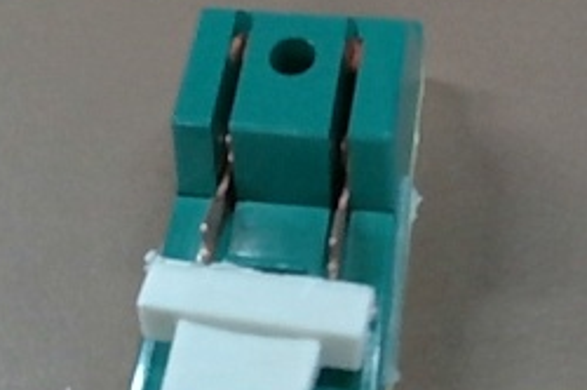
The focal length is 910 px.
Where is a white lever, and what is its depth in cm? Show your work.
Location: (250, 341)
Endpoints: (168, 366), (314, 389)
Size in the image = sqrt((314 - 168)**2 + (389 - 366)**2) = 148 px
Physical size ~ 2.3 cm
Depth = focal length * physical size / size in the image = 910 * 2.3 / 148 = 14.1 cm
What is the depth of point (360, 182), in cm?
16.7
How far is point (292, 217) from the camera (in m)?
0.171
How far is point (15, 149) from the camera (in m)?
0.223
